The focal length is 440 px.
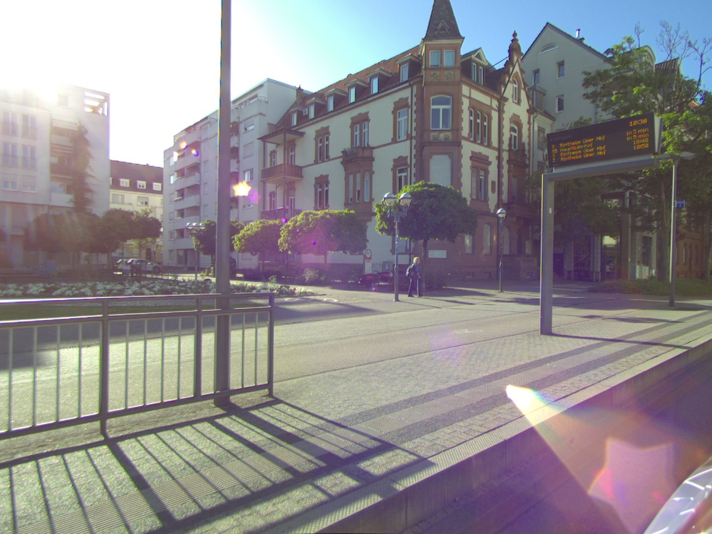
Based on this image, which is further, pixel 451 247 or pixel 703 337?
pixel 451 247

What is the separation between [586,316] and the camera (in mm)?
10605

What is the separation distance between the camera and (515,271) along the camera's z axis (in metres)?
32.5

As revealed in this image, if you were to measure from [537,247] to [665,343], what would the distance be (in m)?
36.0

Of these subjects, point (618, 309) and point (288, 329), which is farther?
point (618, 309)

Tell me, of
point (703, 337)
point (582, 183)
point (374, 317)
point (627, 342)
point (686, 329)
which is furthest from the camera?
point (582, 183)

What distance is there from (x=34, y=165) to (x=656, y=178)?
162ft

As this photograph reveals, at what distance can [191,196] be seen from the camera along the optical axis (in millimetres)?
58716

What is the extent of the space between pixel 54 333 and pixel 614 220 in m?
33.6

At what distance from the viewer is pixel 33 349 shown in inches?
289

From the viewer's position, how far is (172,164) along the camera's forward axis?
65.8m

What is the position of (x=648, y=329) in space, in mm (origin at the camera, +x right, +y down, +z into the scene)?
(5248, 1088, 8086)

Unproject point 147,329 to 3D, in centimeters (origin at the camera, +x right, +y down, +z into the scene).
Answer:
(-440, 127, 923)

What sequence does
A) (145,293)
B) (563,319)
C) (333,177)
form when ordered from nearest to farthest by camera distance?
(145,293), (563,319), (333,177)

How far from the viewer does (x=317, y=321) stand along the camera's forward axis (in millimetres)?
10768

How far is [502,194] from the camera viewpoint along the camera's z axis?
3355cm

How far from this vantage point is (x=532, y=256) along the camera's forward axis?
109 ft

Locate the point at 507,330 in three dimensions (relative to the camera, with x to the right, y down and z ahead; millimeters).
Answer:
(2794, 1128, 8278)

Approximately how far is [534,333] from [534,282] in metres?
22.0

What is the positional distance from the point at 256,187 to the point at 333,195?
13.1 meters

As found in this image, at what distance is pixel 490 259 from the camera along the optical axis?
108 feet

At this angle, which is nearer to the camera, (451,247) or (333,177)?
(451,247)

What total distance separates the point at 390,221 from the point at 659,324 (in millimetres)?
13204
